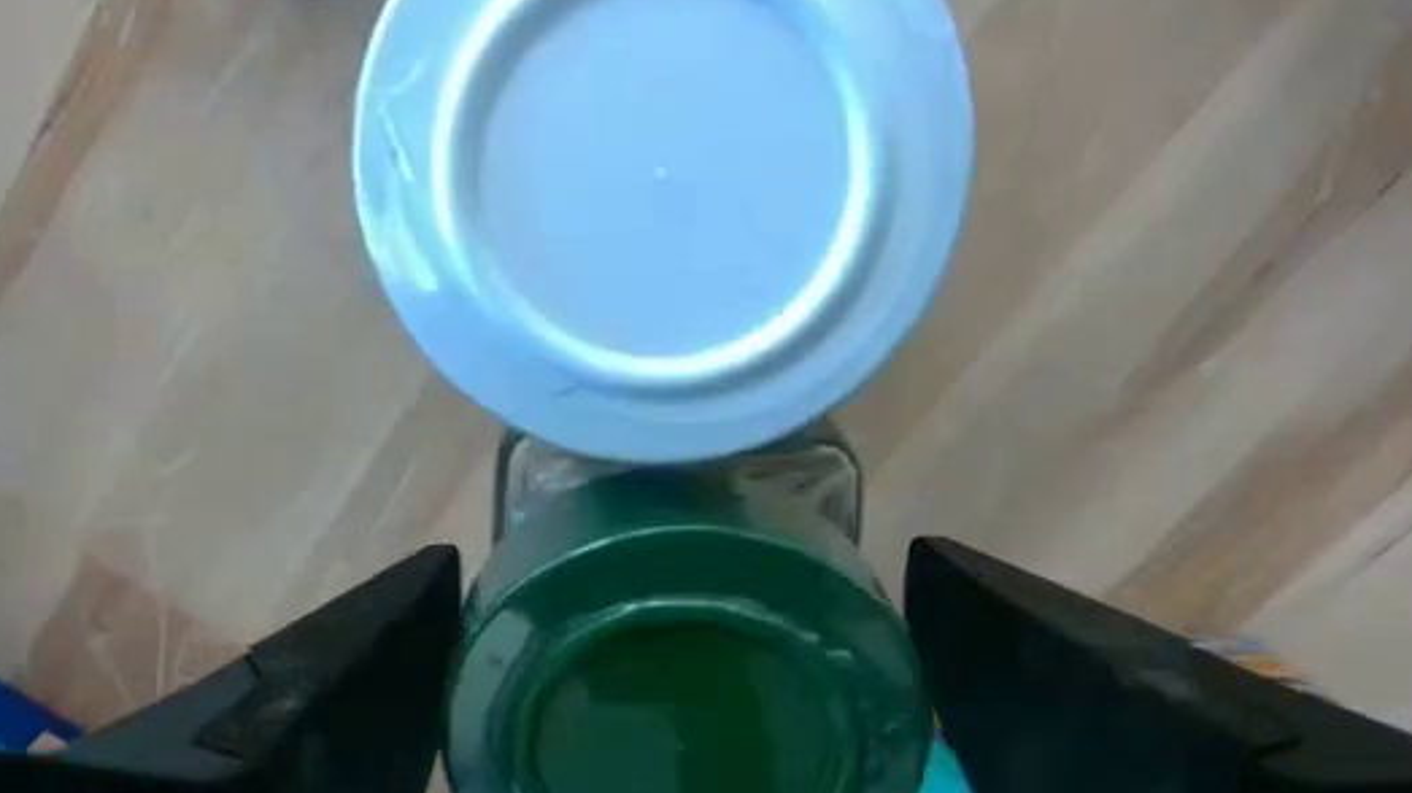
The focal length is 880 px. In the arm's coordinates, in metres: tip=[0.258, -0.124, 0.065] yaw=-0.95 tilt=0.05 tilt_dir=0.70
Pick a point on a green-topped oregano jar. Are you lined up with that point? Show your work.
Green-topped oregano jar: pixel (687, 713)
Going straight down, the gripper lands at: (675, 574)
Gap right in the image ≈ -0.001 m
Gap up in the image ≈ 0.002 m
Image right, in the arm's axes = (cos(yaw), sin(yaw)) = (cos(-0.95), sin(-0.95)) = (0.582, -0.813)
Image up, in the arm's axes = (-sin(yaw), cos(yaw)) = (0.813, 0.582)
Move = gap right × image right + gap up × image up = -0.001 × (0.582, -0.813) + 0.002 × (0.813, 0.582) = (0.001, 0.002) m
New position = tip + move = (0.258, -0.124) + (0.001, 0.002) = (0.259, -0.122) m
Distance to move = √(0.001² + 0.002²) = 0.002 m
Lined up (within 0.02 m)? 0.002 < 0.02, so yes
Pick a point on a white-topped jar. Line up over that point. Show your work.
White-topped jar: pixel (665, 187)
Going straight down, the gripper lands at: (675, 574)
Gap right in the image ≈ -0.004 m
Gap up in the image ≈ 0.047 m
Image right, in the arm's axes = (cos(yaw), sin(yaw)) = (cos(-0.95), sin(-0.95)) = (0.582, -0.813)
Image up, in the arm's axes = (-sin(yaw), cos(yaw)) = (0.813, 0.582)
Move = gap right × image right + gap up × image up = -0.004 × (0.582, -0.813) + 0.047 × (0.813, 0.582) = (0.036, 0.031) m
New position = tip + move = (0.258, -0.124) + (0.036, 0.031) = (0.294, -0.093) m
Distance to move = √(0.036² + 0.031²) = 0.048 m
Already lined up (within 0.02 m)? 0.048 ≥ 0.02, so no
